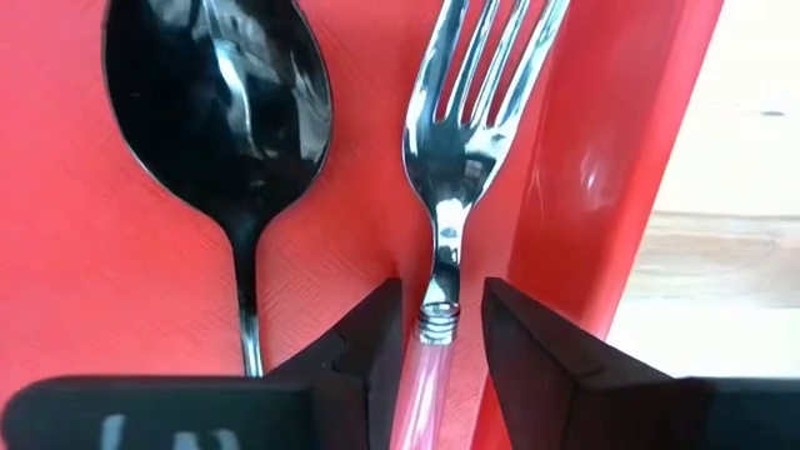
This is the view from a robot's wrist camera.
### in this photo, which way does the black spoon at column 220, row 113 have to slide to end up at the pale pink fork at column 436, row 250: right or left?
right

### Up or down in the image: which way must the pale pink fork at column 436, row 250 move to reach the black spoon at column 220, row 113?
up

